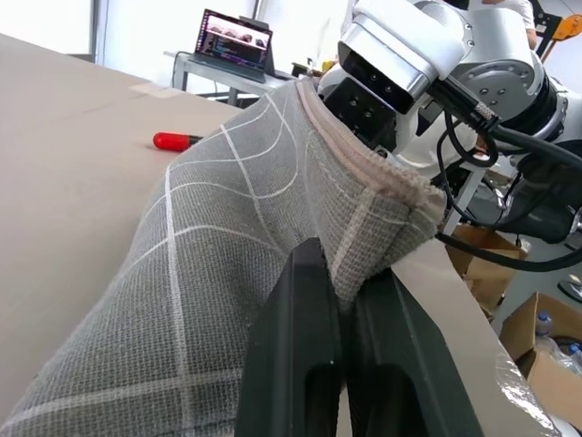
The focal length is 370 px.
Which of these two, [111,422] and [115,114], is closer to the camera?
[111,422]

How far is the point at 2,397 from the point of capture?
0.120 m

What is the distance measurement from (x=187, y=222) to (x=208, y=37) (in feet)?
4.626

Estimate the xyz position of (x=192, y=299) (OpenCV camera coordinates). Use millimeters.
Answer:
(-23, 19, 87)

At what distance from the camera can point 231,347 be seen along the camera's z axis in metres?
0.081

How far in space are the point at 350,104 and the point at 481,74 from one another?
98 millimetres

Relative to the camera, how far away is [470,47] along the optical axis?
218 millimetres

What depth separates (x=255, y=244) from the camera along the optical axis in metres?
0.117

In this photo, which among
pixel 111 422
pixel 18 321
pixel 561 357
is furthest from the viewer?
pixel 561 357

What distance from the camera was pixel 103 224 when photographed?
230 mm

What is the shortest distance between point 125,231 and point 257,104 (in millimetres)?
117

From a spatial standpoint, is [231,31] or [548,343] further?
[231,31]

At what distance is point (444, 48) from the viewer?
15.7cm

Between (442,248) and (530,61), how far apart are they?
0.579 feet

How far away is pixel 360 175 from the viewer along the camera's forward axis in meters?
0.066

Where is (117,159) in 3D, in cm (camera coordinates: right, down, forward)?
(-15.1, -5.1, 32.2)

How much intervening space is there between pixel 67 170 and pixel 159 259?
0.230 metres

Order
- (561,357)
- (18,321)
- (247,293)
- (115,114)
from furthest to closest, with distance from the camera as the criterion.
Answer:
(561,357) > (115,114) > (18,321) > (247,293)

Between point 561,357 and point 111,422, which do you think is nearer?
point 111,422

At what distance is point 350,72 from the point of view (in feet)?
0.608

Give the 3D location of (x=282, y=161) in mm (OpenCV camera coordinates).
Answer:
(-3, -22, 145)

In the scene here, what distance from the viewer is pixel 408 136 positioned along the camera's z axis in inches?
9.32
